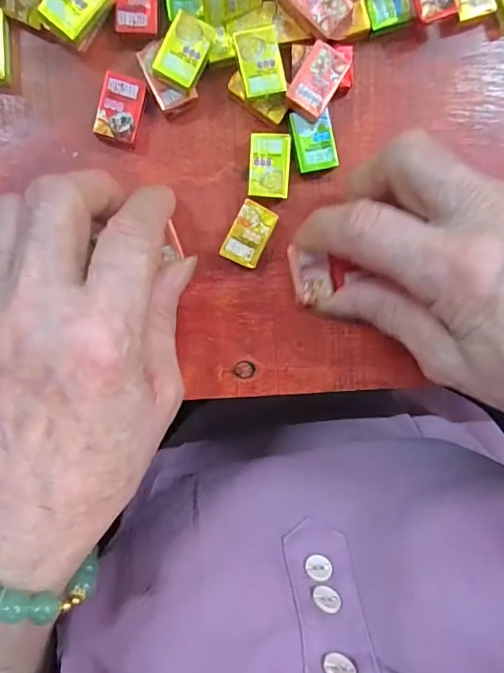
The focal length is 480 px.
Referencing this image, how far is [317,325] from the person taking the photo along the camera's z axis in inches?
8.52

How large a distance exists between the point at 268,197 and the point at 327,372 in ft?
0.268

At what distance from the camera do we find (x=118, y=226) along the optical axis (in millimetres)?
162

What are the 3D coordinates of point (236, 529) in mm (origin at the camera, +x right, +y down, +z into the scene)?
(-7, 92, 229)

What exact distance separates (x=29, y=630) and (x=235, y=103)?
227 mm

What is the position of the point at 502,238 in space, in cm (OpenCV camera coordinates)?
(7.6, -3.0, 14.5)

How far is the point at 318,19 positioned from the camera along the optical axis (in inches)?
7.33

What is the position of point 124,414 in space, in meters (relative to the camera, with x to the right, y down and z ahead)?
(-0.041, 0.025, 0.155)

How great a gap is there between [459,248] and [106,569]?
0.218 meters

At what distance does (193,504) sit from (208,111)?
7.27 inches

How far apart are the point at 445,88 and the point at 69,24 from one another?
15.5 centimetres

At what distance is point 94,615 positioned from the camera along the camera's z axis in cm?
22.2

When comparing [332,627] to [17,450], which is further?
[332,627]

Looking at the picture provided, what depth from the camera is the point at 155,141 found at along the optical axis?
0.201 m

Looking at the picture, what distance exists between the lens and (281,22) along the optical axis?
0.194m

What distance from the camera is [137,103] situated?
19.5cm

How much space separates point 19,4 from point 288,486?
243 millimetres

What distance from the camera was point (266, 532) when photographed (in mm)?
232

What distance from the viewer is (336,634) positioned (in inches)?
7.70

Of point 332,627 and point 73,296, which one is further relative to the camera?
point 332,627

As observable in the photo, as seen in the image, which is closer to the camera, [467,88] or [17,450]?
[17,450]
